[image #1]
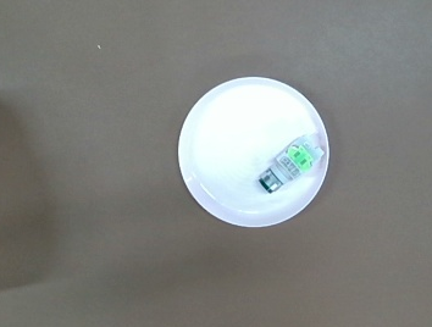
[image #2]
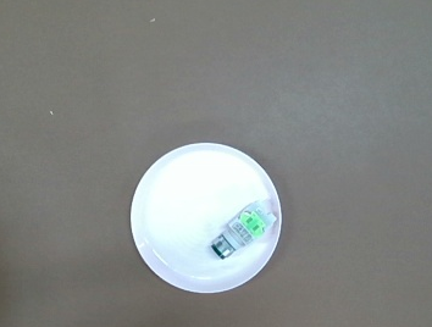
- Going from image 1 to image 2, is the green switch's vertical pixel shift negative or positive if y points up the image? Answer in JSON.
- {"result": "negative"}
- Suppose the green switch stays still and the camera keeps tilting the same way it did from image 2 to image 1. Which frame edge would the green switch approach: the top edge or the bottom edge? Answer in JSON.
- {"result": "the top edge"}
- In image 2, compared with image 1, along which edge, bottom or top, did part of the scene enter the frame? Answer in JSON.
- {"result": "top"}
